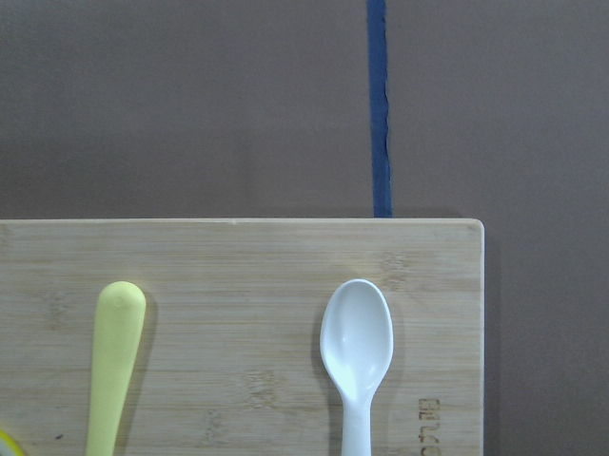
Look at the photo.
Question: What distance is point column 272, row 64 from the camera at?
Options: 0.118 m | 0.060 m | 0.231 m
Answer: 0.231 m

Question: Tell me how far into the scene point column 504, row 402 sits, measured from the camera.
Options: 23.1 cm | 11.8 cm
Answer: 23.1 cm

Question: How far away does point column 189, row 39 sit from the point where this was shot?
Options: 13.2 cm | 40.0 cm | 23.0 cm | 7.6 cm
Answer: 23.0 cm

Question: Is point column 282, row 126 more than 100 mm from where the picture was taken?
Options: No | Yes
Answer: Yes

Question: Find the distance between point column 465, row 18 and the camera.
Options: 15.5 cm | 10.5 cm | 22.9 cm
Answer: 22.9 cm

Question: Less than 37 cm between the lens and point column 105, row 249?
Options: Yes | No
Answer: Yes

